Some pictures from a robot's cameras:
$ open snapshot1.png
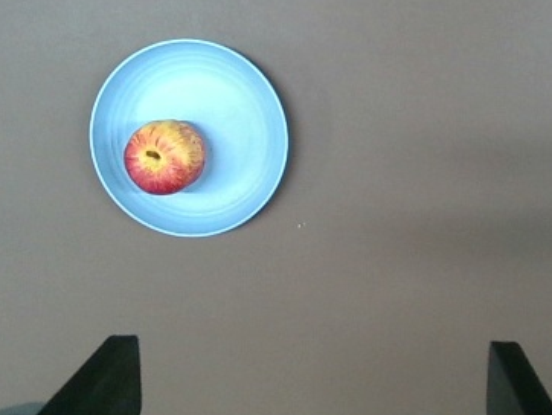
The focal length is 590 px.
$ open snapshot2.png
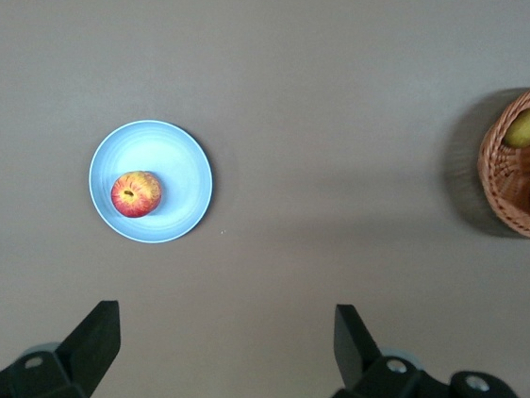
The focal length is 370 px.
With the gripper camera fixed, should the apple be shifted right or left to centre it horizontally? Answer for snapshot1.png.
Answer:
Right.
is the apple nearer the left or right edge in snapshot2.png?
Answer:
Left.
